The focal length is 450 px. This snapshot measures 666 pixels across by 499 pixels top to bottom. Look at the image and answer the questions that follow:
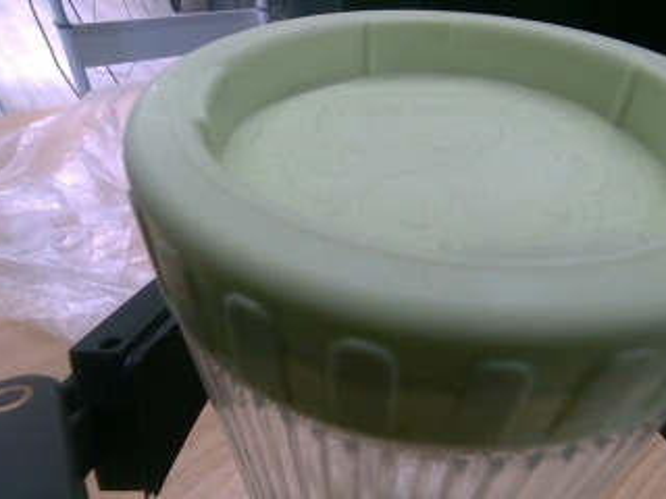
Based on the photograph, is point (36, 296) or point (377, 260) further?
point (36, 296)

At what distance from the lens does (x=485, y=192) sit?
68mm

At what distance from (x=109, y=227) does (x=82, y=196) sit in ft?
0.164

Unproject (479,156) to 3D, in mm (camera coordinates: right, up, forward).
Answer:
(25, 16, 74)

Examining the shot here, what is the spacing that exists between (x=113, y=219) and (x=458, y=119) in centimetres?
21.9

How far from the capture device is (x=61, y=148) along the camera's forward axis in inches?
11.37

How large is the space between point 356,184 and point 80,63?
1923 mm

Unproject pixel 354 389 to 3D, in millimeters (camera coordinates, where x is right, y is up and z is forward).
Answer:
(2, -14, 45)

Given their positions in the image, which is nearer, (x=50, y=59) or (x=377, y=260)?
(x=377, y=260)

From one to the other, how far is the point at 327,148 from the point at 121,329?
43 mm

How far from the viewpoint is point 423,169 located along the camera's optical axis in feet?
0.237

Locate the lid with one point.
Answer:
(452, 208)

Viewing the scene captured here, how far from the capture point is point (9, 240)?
0.760ft

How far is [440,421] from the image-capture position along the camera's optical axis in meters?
0.045

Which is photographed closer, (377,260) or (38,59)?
(377,260)

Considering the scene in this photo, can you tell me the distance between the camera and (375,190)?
0.226 feet

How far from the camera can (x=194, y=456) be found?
181 mm

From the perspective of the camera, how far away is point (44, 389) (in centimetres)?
6.6
